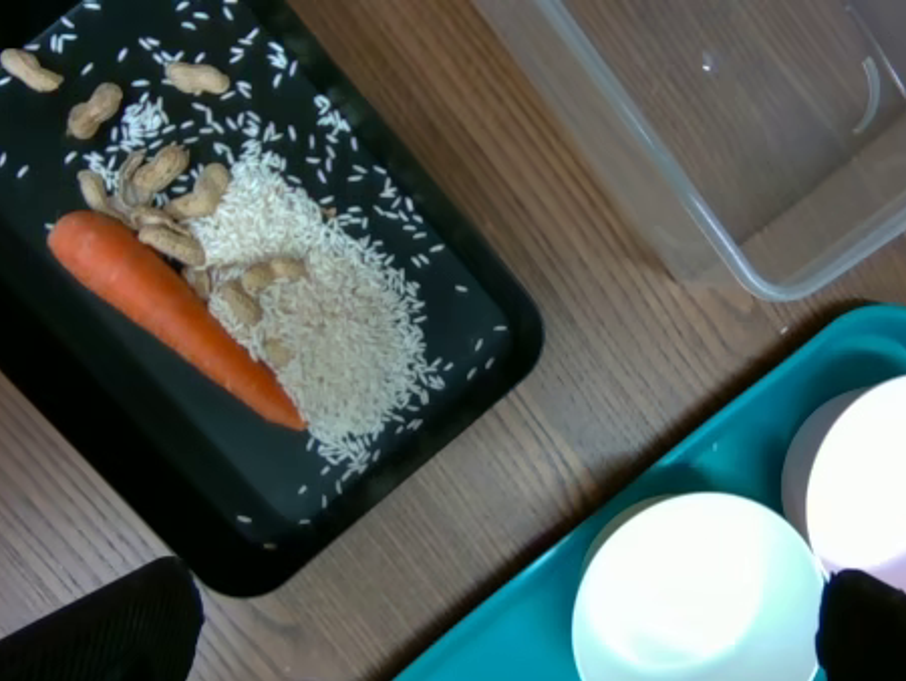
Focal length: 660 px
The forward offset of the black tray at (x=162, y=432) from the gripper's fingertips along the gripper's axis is 19.1 centimetres.
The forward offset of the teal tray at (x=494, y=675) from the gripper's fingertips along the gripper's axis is 15.6 centimetres.
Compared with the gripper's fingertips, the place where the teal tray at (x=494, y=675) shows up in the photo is lower.
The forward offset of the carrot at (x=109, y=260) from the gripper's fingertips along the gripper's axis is 19.7 centimetres.
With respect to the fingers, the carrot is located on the left.
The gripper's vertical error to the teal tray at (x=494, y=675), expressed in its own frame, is 21.5 centimetres down.
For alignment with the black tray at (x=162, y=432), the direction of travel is left.
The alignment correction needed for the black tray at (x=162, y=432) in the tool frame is 16.5 centimetres left and 9.2 centimetres down.
